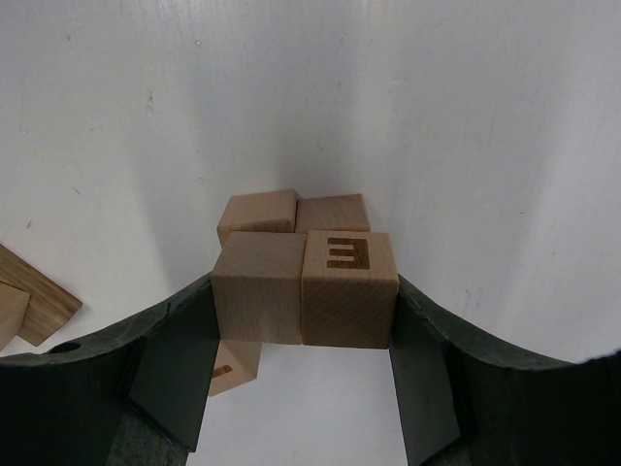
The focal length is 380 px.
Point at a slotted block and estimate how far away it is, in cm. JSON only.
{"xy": [264, 211], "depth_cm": 15.6}
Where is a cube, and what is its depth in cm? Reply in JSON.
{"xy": [236, 368], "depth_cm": 18.6}
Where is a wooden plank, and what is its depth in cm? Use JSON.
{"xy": [52, 306], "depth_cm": 18.9}
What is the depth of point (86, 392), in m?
0.061
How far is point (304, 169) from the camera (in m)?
0.166
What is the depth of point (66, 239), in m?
0.183
